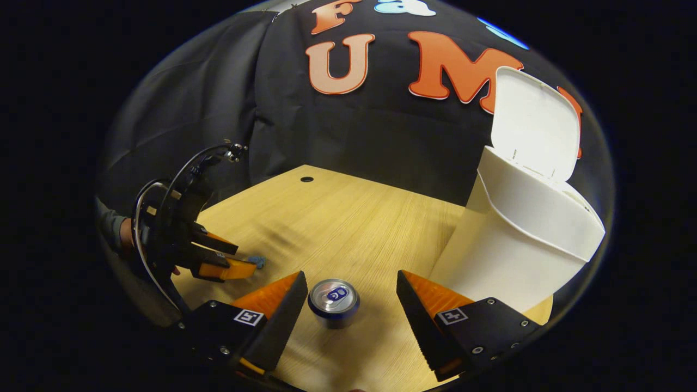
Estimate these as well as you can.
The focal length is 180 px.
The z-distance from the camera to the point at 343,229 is 14.2 inches.
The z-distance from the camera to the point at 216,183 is 23.7 inches.
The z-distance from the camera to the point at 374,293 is 9.0 inches.
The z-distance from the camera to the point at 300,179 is 23.0 inches.
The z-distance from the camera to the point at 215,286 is 7.4 inches.
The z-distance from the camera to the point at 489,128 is 12.9 inches.
